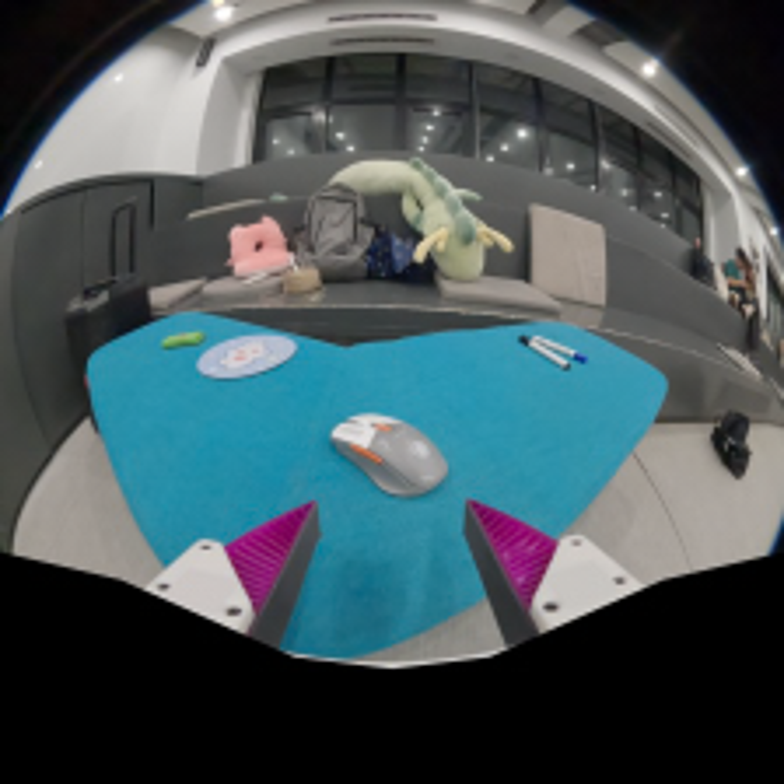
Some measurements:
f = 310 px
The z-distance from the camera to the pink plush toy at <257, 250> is 125.9 centimeters.
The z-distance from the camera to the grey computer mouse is 27.1 centimeters.
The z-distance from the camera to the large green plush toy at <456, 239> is 100.9 centimeters.
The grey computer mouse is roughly 6.0 centimeters across.
